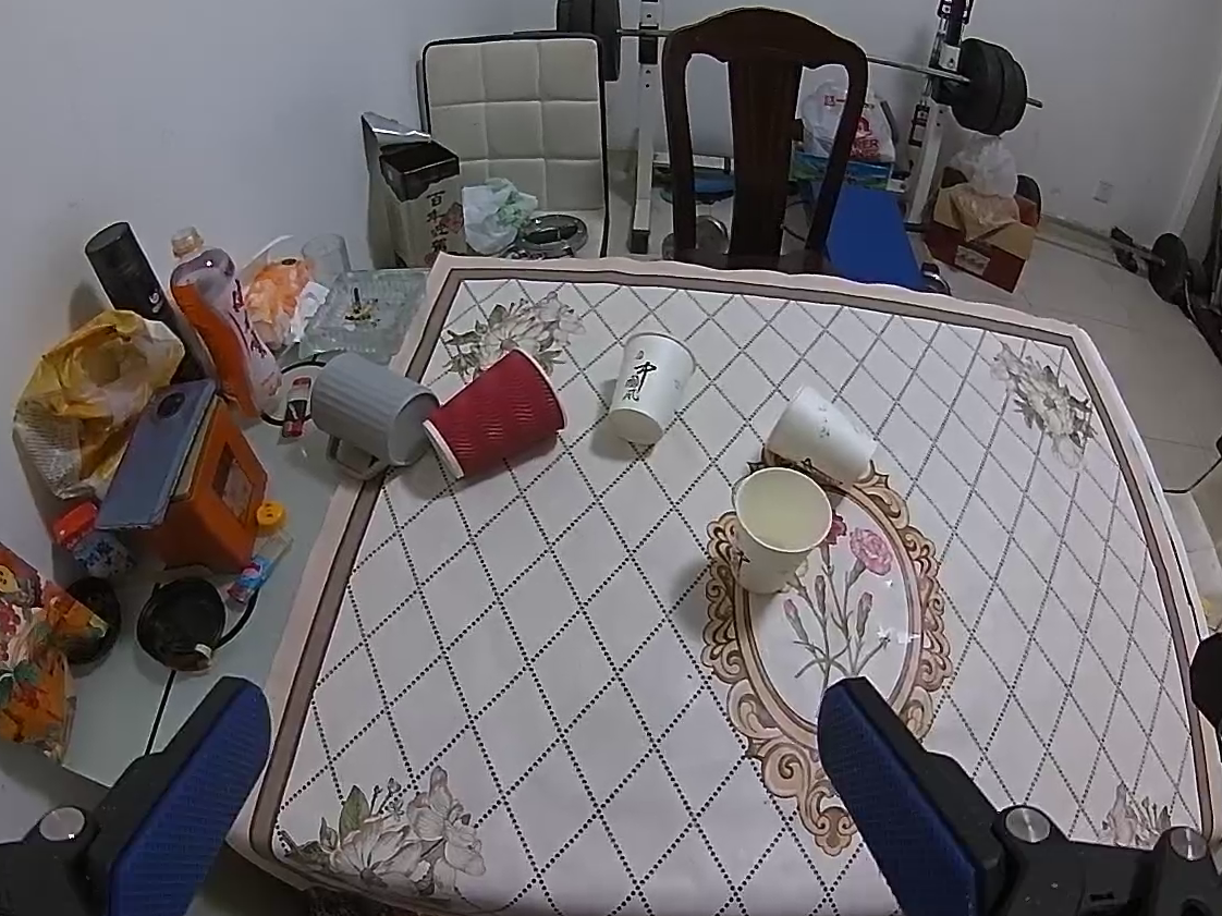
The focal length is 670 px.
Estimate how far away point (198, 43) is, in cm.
60.0
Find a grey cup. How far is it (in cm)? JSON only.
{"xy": [374, 413], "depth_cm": 57.3}
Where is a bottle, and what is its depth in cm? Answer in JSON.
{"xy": [205, 280], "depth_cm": 54.8}
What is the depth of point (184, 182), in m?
0.65
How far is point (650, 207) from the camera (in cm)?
219.1
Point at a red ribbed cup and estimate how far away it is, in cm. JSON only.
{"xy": [508, 408], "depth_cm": 57.2}
